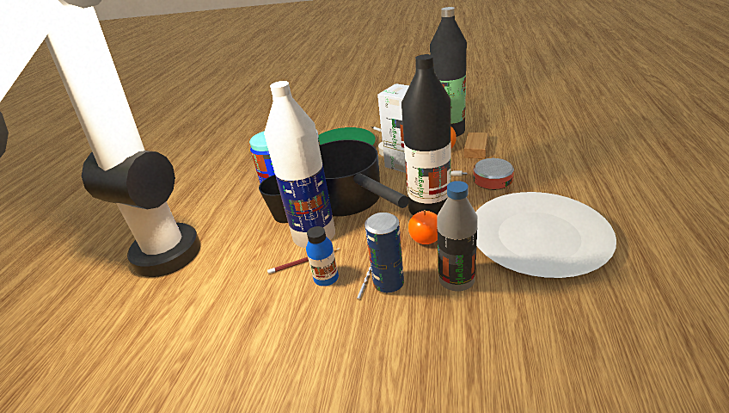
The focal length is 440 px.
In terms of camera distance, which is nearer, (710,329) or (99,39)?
(710,329)

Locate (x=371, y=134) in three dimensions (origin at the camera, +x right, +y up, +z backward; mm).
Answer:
(20, 195, -1187)

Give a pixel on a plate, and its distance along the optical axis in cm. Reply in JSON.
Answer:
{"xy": [544, 235], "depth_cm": 79.5}

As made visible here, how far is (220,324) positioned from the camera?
2.342 ft

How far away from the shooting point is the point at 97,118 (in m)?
0.684

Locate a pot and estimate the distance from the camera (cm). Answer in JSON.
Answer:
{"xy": [349, 187], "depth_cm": 88.2}

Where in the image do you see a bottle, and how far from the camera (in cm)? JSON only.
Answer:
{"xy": [426, 138], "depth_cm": 77.6}

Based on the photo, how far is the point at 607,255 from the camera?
2.363 ft

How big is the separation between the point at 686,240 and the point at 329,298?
0.619 m

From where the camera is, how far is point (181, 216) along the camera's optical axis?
994 mm

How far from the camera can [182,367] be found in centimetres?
65.3

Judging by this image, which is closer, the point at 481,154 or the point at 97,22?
the point at 97,22

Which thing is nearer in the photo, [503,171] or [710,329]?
[710,329]

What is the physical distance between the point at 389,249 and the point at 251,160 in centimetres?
64.6

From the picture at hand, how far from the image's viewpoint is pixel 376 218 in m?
0.678

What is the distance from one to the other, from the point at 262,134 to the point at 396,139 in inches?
11.89

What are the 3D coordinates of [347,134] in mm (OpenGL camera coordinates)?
(-47, 201, -1224)

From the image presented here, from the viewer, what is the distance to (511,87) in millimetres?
1390

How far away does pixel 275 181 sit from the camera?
0.942 metres

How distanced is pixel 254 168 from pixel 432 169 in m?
0.534
